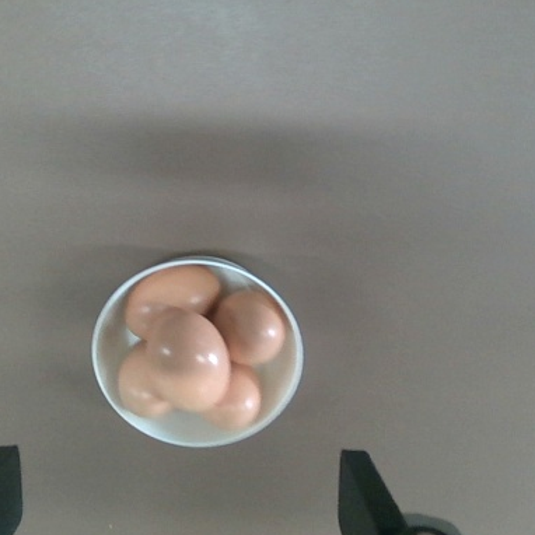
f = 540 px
How far do I need to slide sideways to line up with the bowl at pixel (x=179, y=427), in centimetres? Answer: Left: 1.4 cm
If we only count the gripper's forward direction, how far is the bowl from the fingertips, in centimetres? Answer: About 16.6 cm
Tell me how much farther the gripper must advance to line up with the topmost egg. In centimetres, please. Answer: About 15.0 cm
How much do I need to move up or down, in my own frame, to center the gripper on the topmost egg, in centimetres? Answer: Up: 3.0 cm
